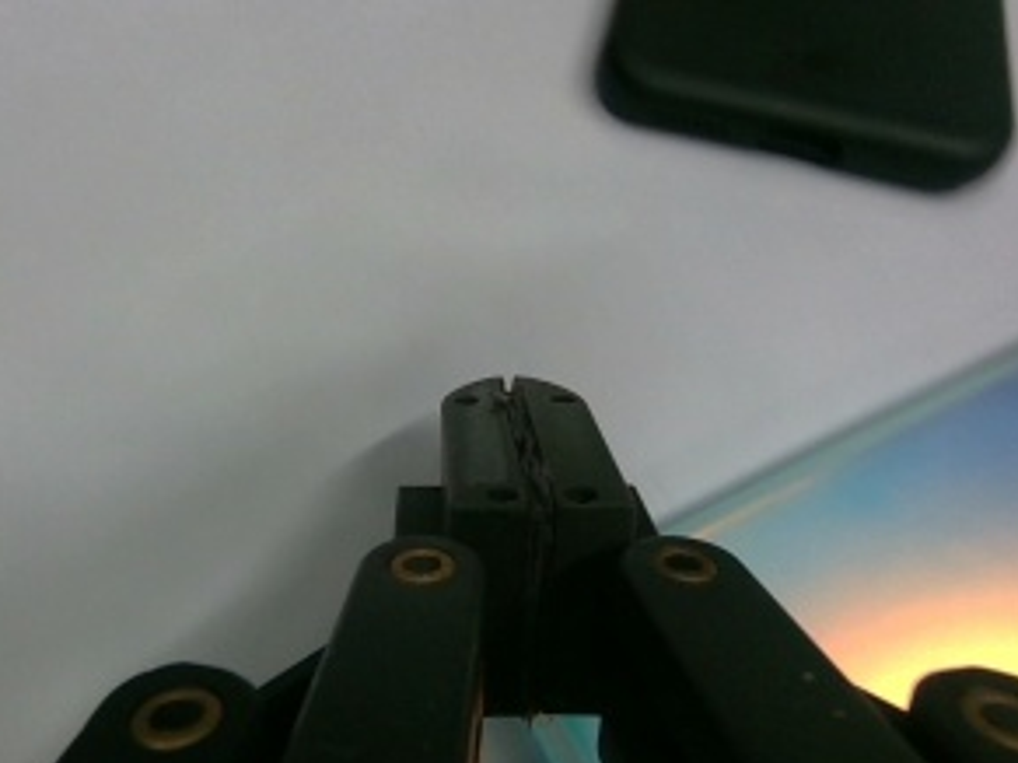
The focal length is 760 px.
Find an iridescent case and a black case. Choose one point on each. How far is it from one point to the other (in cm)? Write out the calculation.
Iridescent case: at (960, 537), depth ≈ 11.3 cm
Black case: at (855, 85), depth ≈ 14.0 cm
Gap across the image ≈ 8.0 cm
Depth gap = 14.0 - 11.3 = 2.7 cm
Straight-line distance = sqrt(gap across the image^2 + depth gap^2) = sqrt(8.0^2 + 2.7^2) = 8.4 cm
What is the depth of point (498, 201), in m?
0.138
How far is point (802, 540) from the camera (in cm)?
11.1
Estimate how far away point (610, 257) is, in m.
0.133
